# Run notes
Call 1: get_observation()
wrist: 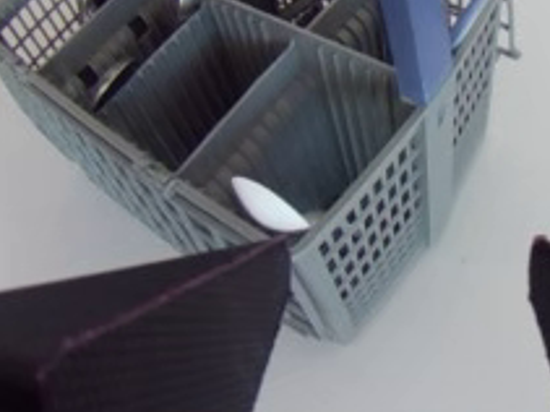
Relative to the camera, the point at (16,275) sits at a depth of 34 cm.
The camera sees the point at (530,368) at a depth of 24 cm.
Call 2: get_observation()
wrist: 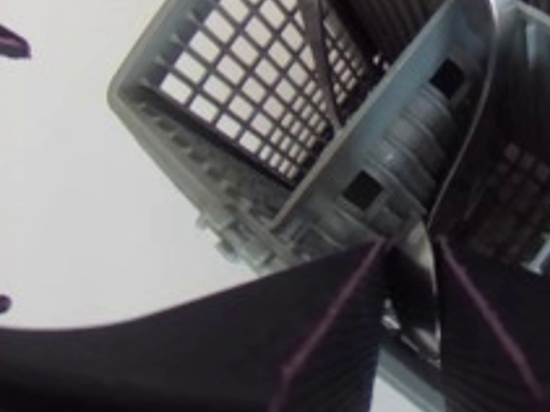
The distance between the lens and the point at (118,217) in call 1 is 34 cm.
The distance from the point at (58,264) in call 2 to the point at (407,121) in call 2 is 23 cm.
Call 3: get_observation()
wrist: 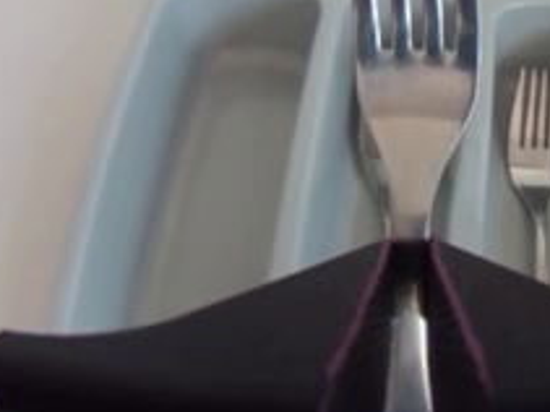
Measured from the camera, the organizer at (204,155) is 29 cm away.
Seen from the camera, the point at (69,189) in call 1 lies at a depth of 36 cm.
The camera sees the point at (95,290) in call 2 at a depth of 29 cm.
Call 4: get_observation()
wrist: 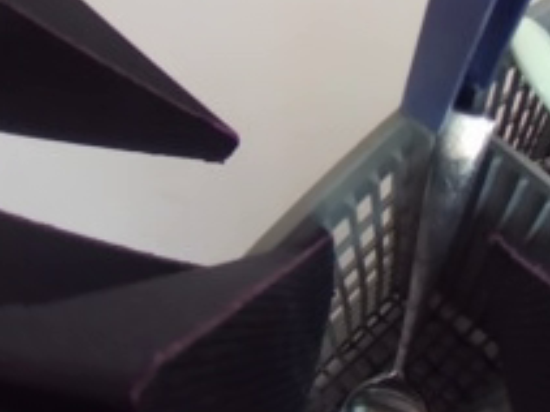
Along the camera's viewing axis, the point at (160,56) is 29 cm out.
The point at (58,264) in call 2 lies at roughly 31 cm from the camera.
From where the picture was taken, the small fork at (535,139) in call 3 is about 25 cm away.
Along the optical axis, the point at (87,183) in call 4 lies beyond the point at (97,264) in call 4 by 15 cm.
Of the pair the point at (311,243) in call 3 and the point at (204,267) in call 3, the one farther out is the point at (204,267) in call 3.
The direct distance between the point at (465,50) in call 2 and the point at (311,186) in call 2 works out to 5 cm.
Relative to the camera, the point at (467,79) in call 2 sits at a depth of 14 cm.
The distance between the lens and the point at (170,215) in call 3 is 28 cm.
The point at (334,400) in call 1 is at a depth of 26 cm.
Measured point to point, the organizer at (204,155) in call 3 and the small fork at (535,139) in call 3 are 16 cm apart.
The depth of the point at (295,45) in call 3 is 28 cm.
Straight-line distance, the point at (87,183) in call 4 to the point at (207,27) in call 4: 10 cm.
